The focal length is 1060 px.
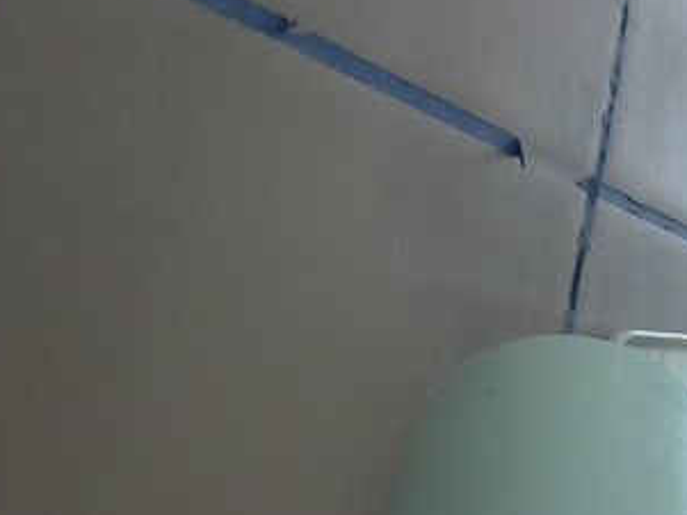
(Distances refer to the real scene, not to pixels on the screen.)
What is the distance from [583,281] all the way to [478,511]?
0.48 meters

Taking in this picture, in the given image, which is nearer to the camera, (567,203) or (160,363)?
(160,363)

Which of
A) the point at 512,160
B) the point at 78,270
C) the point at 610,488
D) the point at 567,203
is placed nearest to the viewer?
the point at 610,488

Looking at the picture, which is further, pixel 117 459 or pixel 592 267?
pixel 592 267

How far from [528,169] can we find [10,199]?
0.975 feet

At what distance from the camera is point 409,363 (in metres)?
0.50

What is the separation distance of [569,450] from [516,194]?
0.40m

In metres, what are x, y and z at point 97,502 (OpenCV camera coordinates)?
(-0.081, 0.081, 0.380)

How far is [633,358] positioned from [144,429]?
0.800ft

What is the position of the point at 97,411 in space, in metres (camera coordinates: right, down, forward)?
(-0.081, 0.051, 0.375)

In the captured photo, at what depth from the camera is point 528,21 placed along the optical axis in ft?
1.78

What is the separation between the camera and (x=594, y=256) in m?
0.62

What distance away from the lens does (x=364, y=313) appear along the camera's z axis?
1.549 ft

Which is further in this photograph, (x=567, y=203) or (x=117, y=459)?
(x=567, y=203)

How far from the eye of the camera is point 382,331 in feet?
1.59

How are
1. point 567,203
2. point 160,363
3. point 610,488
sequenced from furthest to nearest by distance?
point 567,203, point 160,363, point 610,488

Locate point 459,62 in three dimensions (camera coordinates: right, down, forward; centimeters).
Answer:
(5.5, -9.4, 50.3)

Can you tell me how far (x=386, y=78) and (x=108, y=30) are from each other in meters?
0.14

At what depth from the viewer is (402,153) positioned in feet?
1.57

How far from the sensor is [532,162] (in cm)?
56.2

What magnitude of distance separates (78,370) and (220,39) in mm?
125

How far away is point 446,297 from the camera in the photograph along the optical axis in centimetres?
51.8

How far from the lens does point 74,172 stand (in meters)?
0.36
